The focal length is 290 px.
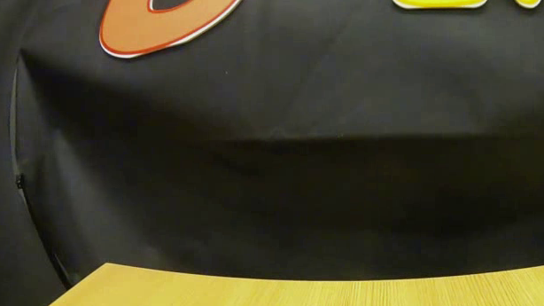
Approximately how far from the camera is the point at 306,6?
262mm

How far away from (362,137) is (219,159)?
172 mm

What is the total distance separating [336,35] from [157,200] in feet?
1.153

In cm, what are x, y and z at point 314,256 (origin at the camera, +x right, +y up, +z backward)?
(4.7, -14.3, -32.4)

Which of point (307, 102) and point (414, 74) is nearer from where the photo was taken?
point (414, 74)

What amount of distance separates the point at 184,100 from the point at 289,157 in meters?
0.162

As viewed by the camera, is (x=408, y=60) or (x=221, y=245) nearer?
(x=408, y=60)

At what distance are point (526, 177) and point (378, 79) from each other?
7.59 inches

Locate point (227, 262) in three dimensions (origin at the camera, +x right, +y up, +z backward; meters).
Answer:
(-0.076, -0.174, -0.390)

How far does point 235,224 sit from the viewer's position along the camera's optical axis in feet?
1.184

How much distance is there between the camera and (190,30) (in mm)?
328

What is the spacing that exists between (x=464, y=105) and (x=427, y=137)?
5.2 cm

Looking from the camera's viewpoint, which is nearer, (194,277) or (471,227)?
(471,227)

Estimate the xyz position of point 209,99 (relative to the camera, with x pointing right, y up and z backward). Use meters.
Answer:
(-0.077, 0.071, -0.330)

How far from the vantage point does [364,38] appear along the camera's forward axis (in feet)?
0.805

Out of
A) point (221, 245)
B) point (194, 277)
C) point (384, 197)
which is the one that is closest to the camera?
point (384, 197)

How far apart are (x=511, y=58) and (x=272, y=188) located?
301 mm

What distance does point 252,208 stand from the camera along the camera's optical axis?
34.2 cm

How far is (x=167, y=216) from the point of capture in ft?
1.369

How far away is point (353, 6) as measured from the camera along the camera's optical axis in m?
0.243

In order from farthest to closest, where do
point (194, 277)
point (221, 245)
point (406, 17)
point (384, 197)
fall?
point (221, 245), point (194, 277), point (384, 197), point (406, 17)

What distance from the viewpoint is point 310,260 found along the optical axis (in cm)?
32.8

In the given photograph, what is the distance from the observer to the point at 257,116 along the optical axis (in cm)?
30.8
